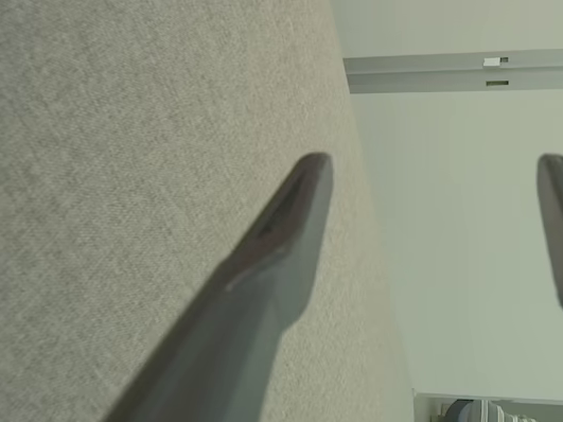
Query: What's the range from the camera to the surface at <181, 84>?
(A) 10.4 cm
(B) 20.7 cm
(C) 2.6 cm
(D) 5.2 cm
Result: B
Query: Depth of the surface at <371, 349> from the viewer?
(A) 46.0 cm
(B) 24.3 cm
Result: A
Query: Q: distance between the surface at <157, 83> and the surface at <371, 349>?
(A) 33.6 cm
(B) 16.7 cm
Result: A
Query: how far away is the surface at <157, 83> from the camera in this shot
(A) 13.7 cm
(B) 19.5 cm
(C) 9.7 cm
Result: B
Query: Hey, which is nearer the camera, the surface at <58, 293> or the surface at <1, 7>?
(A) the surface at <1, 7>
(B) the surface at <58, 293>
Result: A
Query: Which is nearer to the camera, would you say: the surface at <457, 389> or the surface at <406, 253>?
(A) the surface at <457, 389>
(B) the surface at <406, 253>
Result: B
